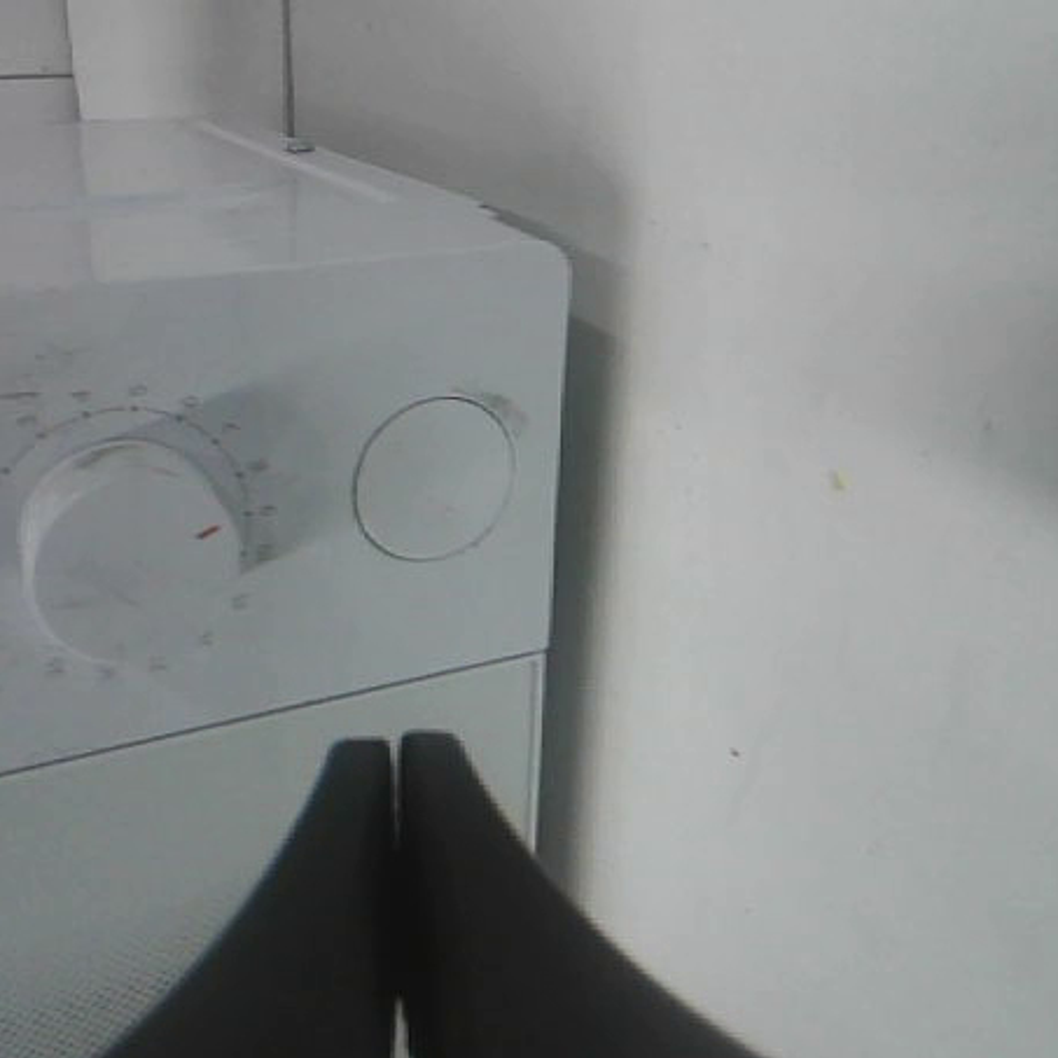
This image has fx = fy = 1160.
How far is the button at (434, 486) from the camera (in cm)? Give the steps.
Physical span ≈ 3.4 cm
Edge pixels: (434, 398), (434, 559)
Span in pixels = 559 − 398 = 161 px
Depth = focal length × physical span ÷ span in pixels = 1160 × 3.4 ÷ 161 = 24.5 cm
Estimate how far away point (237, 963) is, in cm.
7.5
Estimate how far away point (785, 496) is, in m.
0.20
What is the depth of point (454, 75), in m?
0.31
